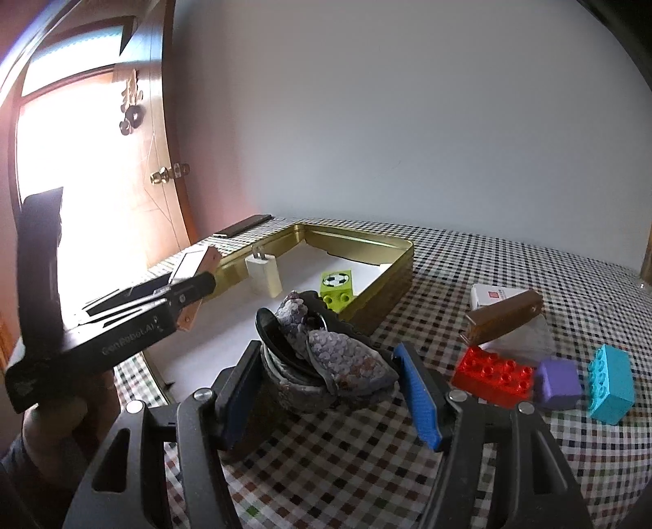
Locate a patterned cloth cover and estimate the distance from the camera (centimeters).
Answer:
(326, 362), 9.4 centimeters

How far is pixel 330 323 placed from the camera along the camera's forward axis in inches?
4.45

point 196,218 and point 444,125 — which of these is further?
point 196,218

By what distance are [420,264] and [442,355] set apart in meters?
0.18

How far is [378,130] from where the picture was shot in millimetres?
444

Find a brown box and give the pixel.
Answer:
(505,315)

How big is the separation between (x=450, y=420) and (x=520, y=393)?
4.46 inches

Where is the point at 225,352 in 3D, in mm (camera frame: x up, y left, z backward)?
(-68, 95, -211)

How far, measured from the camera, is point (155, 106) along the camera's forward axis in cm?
58.6

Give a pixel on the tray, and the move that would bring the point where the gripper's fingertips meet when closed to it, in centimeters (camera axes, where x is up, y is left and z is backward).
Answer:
[391,248], offset (7.5, -7.7, -17.1)

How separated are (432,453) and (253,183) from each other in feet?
2.50

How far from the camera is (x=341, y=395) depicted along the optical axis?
0.09 m

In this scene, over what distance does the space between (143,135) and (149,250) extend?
2.031 feet

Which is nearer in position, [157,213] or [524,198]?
[524,198]

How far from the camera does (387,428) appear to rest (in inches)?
5.56

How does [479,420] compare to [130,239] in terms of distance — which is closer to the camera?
[479,420]

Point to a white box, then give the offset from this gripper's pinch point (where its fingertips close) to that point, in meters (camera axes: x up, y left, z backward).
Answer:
[489, 295], offset (0.021, -0.159, -0.082)

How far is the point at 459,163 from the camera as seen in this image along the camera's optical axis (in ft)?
1.28

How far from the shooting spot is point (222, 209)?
0.83 meters

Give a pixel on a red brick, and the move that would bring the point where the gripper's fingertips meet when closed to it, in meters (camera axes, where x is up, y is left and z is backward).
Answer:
(493, 376), offset (-0.032, -0.115, -0.009)

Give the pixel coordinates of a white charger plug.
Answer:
(264,273)

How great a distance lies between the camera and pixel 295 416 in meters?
0.16

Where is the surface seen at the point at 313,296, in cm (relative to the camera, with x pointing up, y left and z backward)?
(-0.8, 0.8, -12.7)
